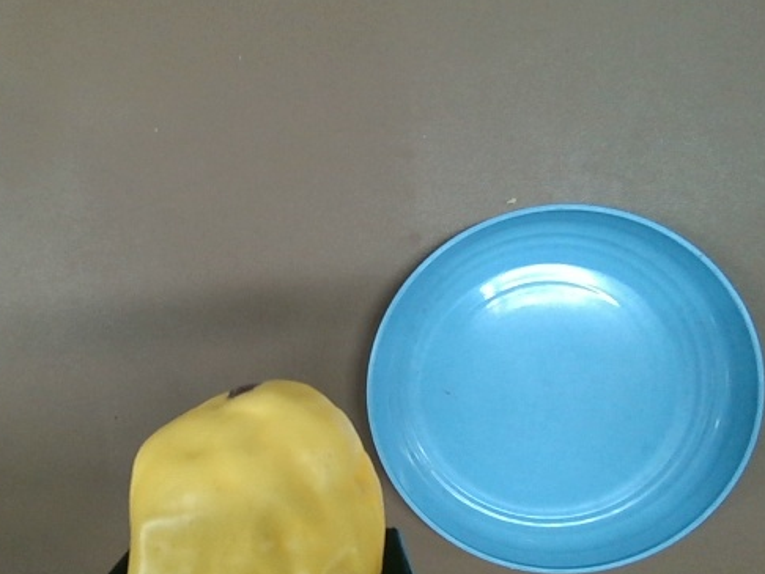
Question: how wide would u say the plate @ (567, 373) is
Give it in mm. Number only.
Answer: 196

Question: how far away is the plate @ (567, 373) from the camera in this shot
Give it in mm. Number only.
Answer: 330

